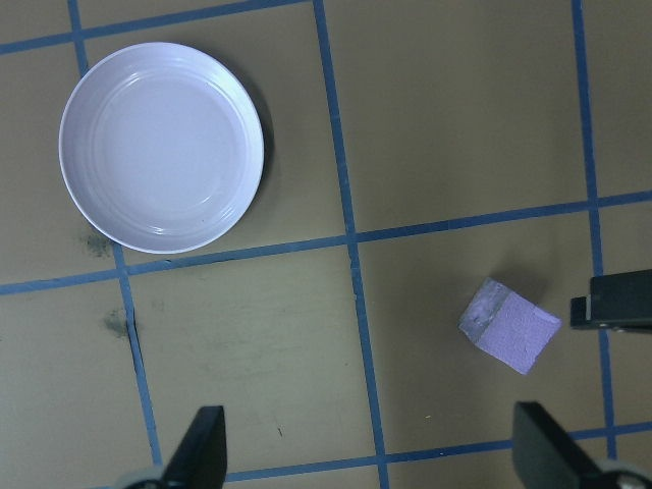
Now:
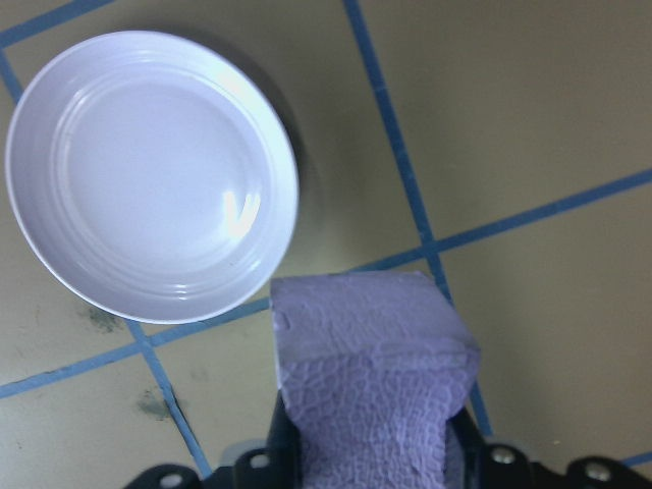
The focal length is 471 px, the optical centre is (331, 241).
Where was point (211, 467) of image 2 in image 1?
[148, 386]
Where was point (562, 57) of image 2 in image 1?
[462, 121]
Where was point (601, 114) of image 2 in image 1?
[485, 165]
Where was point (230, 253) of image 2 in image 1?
[204, 212]
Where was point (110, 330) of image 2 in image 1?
[99, 255]
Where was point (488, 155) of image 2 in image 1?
[402, 178]
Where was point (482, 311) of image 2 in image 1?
[383, 296]
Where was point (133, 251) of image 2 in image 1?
[134, 196]
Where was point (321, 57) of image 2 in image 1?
[298, 88]
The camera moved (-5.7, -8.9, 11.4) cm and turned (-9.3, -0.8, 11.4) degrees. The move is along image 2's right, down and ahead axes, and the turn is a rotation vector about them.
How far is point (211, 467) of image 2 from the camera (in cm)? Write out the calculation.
Match in image 1: (148, 386)
Lens distortion: small
Without the rotation = (148, 386) rotated by (9.3, 0.8, -11.4) degrees = (186, 336)
Shift in y = 336 - 467 = -131 px
Pixels from centre = 336 - 241 = 95 px
Depth = (focal length * move down - pixels from centre * move ahead) / shift = (471 * (-8.9) - 95 * 11.4) / (-131) = (-4191.9 - 1083) / (-131) = -5274.9 / (-131) = 40.3 cm
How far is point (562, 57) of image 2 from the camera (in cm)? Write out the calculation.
Match in image 1: (462, 121)
Lens distortion: small
Without the rotation = (462, 121) rotated by (9.3, 0.8, -11.4) degrees = (441, 9)
Shift in x = 441 - 562 = -121 px
Pixels from centre = 441 - 331 = 110 px
Depth = (focal length * move right - pixels from centre * move ahead) / shift = (471 * (-5.7) - 110 * 11.4) / (-121) = (-2684.7 - 1254) / (-121) = -3938.7 / (-121) = 32.6 cm
